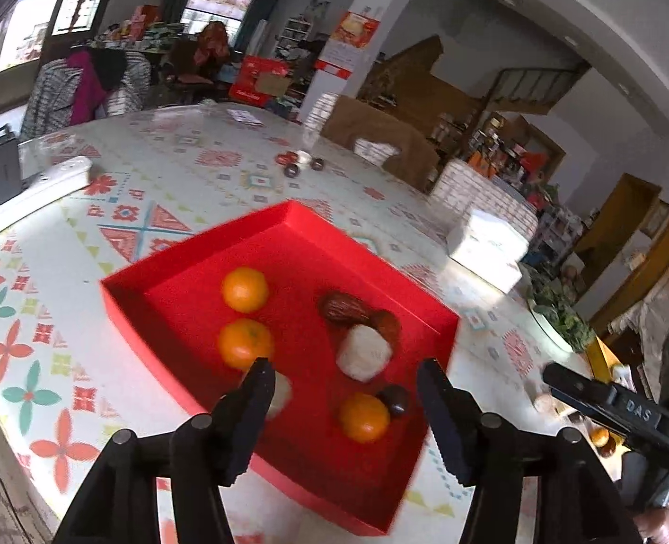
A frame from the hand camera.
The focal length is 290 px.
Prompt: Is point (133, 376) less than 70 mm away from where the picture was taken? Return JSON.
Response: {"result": false}

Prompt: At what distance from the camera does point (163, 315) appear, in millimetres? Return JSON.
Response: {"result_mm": 188}

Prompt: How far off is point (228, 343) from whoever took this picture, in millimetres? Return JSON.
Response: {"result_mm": 171}

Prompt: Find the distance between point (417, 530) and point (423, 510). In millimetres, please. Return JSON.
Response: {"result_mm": 18}

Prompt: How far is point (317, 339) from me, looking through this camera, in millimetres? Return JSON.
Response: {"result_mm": 234}

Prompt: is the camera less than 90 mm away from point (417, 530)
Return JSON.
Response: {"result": false}

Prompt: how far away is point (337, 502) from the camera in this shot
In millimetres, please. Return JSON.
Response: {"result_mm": 138}

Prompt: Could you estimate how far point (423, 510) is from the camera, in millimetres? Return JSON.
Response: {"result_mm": 148}

